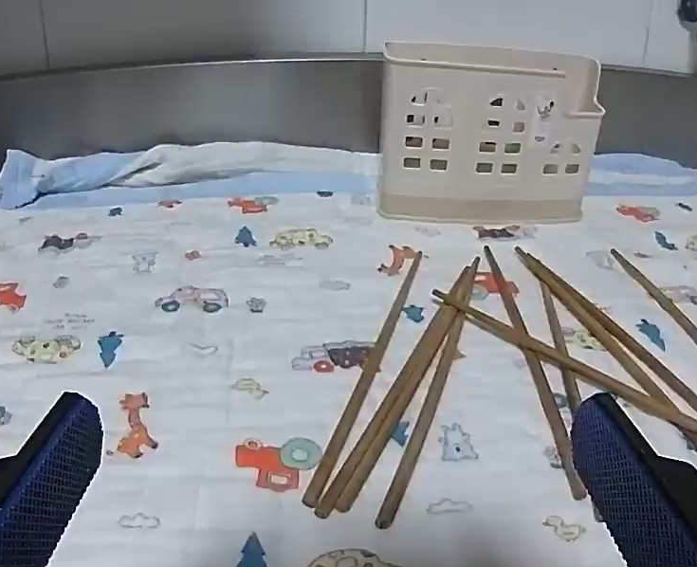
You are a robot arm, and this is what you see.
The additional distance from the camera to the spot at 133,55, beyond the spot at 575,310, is 13.0 cm.
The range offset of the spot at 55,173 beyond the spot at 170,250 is 7.0 cm.
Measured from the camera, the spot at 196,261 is 44.7 cm away.
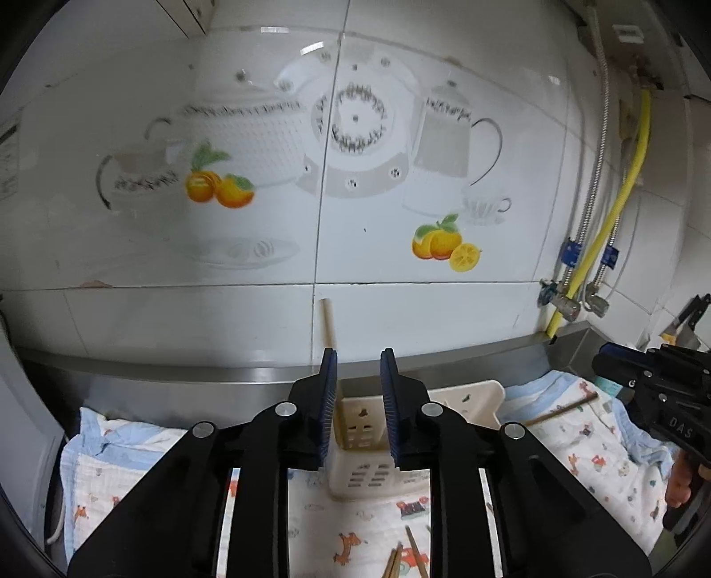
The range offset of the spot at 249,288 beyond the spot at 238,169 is 5.4 cm.
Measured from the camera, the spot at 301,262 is 26.2 cm away.
